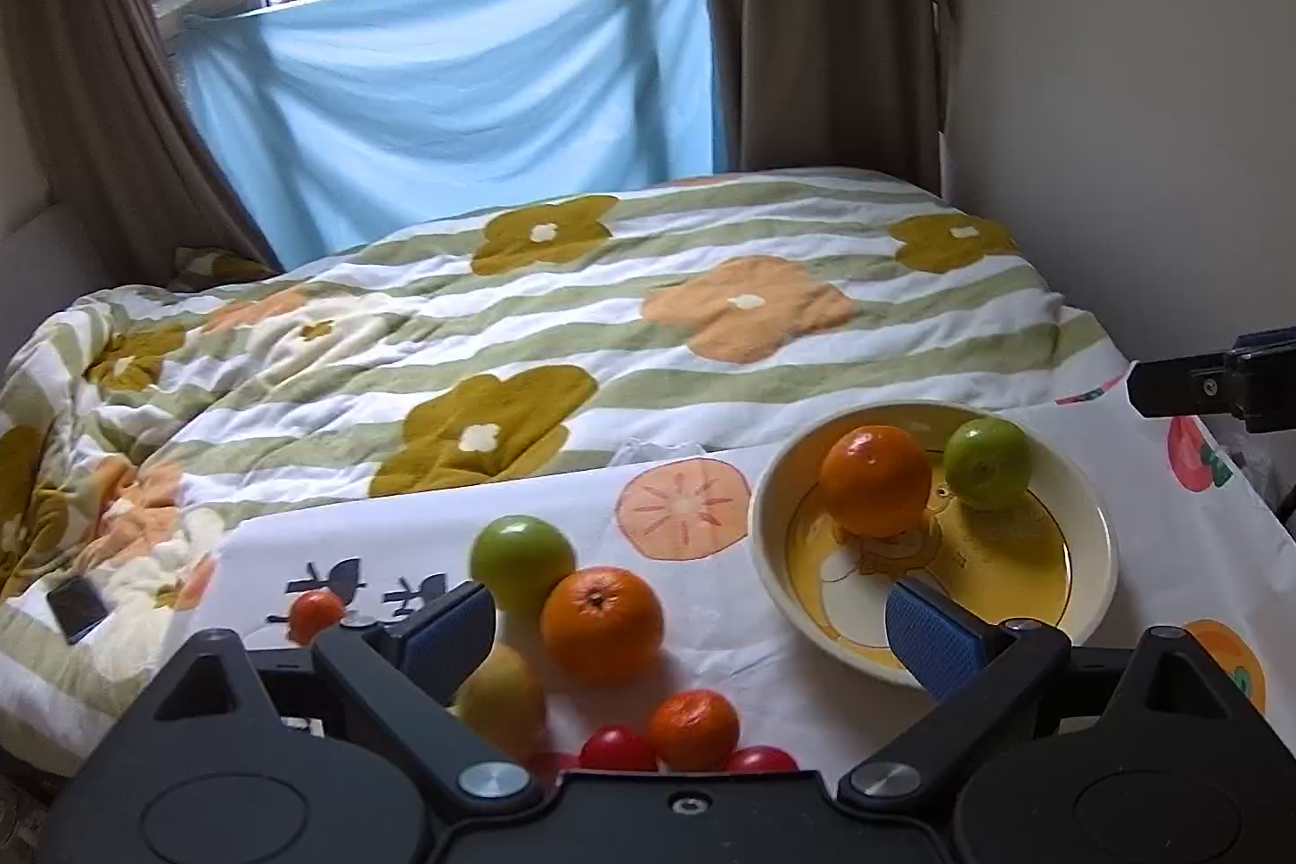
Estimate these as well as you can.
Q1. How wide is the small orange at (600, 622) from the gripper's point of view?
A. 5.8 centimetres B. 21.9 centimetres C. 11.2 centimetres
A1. A

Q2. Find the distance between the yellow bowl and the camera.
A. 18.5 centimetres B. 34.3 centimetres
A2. B

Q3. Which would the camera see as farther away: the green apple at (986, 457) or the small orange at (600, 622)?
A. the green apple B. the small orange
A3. A

